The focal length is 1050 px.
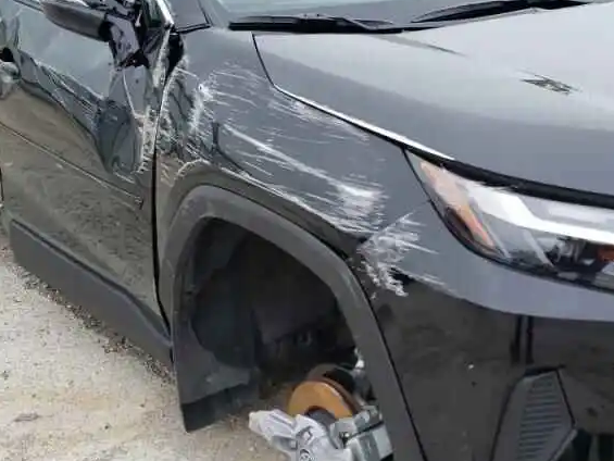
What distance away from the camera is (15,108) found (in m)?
3.35

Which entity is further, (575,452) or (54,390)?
(54,390)

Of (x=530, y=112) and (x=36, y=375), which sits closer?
(x=530, y=112)

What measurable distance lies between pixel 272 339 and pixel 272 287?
0.50ft

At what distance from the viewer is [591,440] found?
67.6 inches

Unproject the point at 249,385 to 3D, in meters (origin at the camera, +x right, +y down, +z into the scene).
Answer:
(-0.15, 0.40, 2.73)

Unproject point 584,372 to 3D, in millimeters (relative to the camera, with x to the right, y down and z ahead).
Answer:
(455, 234, 1698)

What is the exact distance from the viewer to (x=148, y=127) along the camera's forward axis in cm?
260

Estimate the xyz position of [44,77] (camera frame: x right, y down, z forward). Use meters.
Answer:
(-0.75, -0.44, 3.12)

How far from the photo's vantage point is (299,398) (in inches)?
99.7

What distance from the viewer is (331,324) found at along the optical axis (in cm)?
266

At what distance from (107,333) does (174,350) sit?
115cm

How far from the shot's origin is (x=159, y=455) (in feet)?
9.80

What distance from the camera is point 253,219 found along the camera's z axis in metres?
2.21

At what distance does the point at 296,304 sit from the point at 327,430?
39 centimetres

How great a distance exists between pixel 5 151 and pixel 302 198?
5.80 ft

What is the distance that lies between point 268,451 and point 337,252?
1137 mm

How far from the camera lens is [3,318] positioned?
3910 mm

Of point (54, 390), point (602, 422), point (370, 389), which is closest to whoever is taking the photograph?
point (602, 422)

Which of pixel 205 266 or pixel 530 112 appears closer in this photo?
pixel 530 112

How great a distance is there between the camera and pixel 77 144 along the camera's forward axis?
2.97 metres

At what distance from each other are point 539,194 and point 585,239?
11 centimetres

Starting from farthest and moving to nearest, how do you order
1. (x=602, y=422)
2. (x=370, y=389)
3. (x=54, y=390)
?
1. (x=54, y=390)
2. (x=370, y=389)
3. (x=602, y=422)
